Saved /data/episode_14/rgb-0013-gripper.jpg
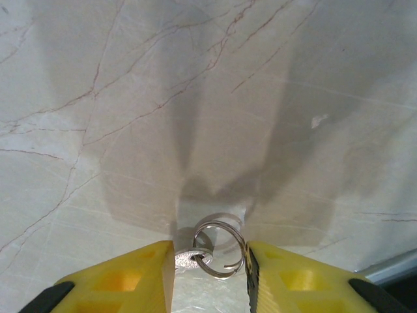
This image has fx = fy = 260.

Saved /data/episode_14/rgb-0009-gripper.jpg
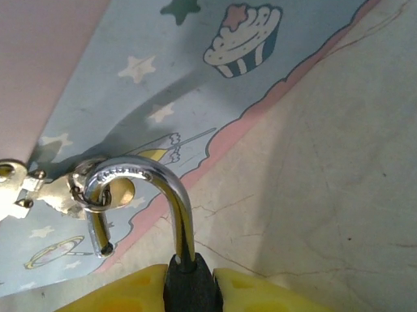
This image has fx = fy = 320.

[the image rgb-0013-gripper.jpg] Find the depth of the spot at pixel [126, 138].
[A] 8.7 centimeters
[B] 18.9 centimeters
[A] 8.7 centimeters

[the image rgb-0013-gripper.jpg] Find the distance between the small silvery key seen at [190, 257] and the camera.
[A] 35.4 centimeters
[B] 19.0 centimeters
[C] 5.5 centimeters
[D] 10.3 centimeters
[D] 10.3 centimeters

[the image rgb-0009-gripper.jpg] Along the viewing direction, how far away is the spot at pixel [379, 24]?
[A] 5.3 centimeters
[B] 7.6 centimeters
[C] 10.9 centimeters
[B] 7.6 centimeters

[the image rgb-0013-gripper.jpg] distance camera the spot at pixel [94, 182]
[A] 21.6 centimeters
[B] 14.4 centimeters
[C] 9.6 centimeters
[C] 9.6 centimeters

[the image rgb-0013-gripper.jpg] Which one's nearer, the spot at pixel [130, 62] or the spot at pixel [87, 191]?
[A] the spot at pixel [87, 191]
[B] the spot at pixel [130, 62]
[B] the spot at pixel [130, 62]

